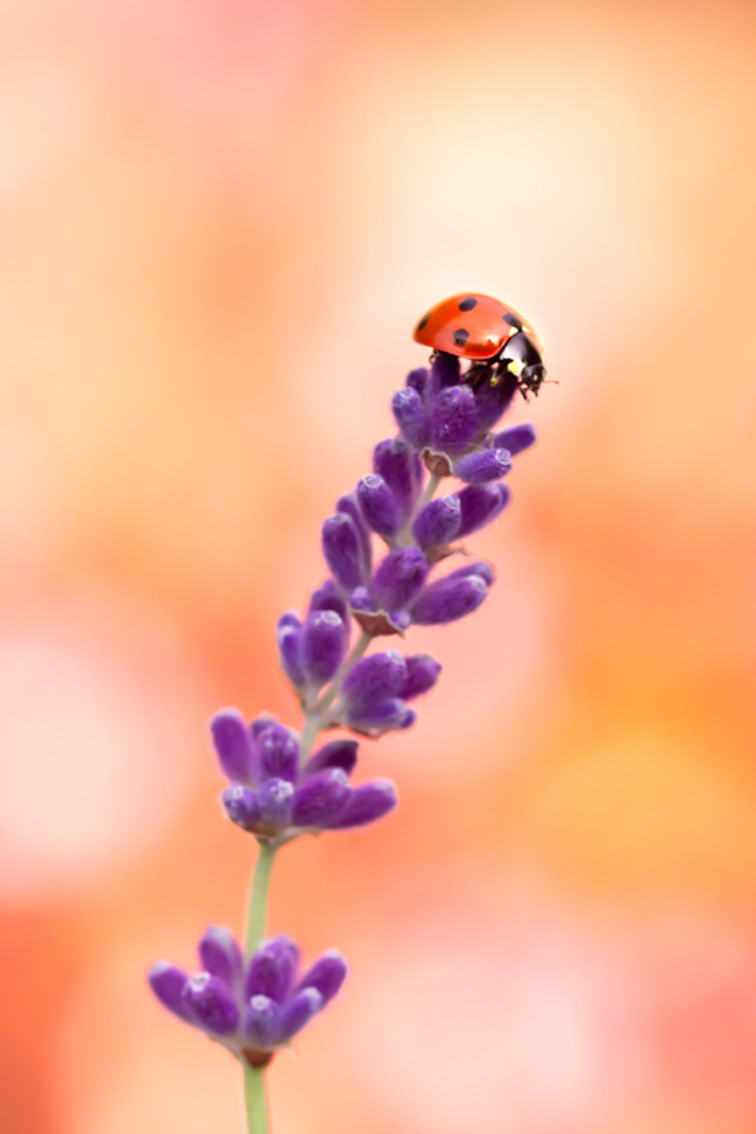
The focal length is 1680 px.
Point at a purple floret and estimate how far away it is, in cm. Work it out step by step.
Pixel: (248, 993)
Edge pixels: (155, 995), (337, 991)
Span in pixels = √((337 - 155)² + (995 - 991)²) = 182 px
Real span ≈ 1.0 cm
Distance = focal length · real span / span in pixels = 1680 · 1.0 / 182 = 9.2 cm
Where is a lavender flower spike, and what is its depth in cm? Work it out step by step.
Pixel: (359, 669)
Edge pixels: (253, 1129), (497, 301)
Span in pixels = √((497 - 253)² + (1129 - 301)²) = 863 px
Real span ≈ 5.1 cm
Distance = focal length · real span / span in pixels = 1680 · 5.1 / 863 = 9.9 cm
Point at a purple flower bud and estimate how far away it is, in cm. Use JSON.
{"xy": [398, 472], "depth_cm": 10.2}
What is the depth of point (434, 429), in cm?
9.9
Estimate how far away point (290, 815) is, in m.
0.095
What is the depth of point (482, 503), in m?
0.102
